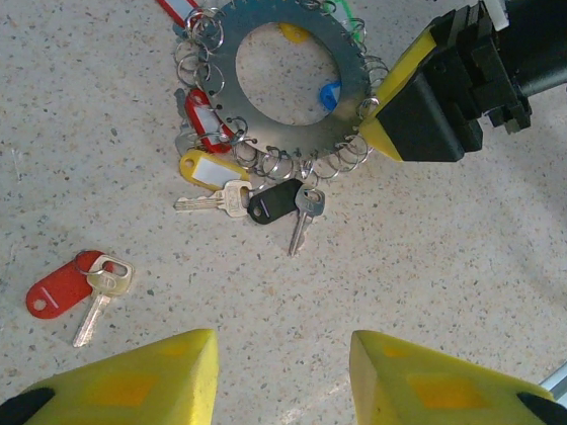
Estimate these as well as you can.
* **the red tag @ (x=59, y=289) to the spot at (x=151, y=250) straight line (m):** 0.054
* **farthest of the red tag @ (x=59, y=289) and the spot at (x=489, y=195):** spot at (x=489, y=195)
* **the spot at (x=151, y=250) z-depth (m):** 0.244
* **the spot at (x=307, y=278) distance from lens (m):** 0.277
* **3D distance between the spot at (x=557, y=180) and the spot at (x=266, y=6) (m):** 0.328
